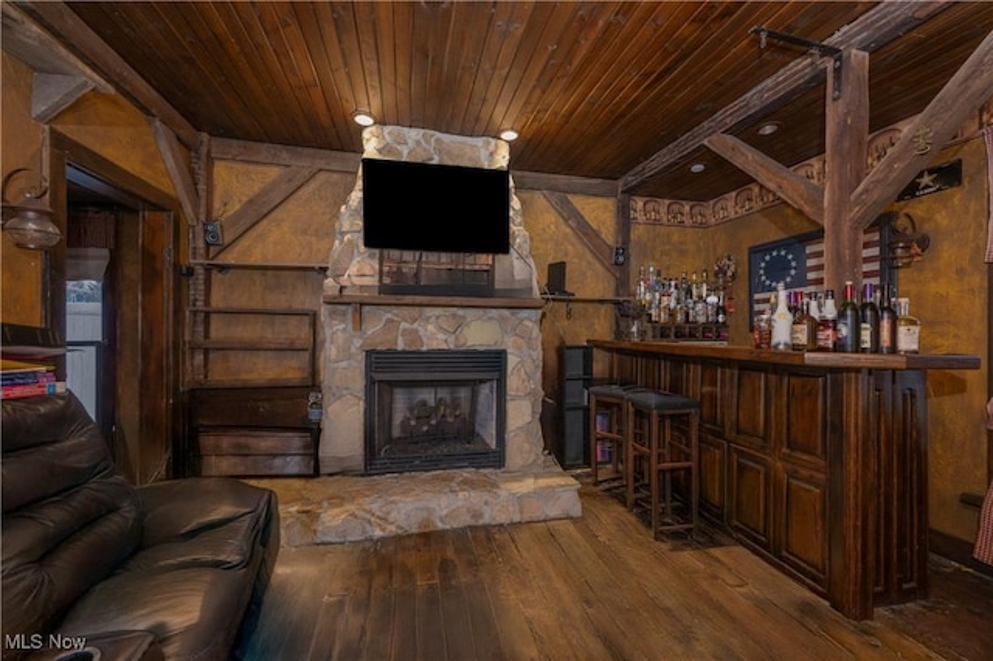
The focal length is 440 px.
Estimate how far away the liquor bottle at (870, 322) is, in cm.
198.3
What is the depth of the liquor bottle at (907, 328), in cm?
192.1
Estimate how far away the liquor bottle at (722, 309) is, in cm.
424.8
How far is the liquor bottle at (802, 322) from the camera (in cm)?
215.6
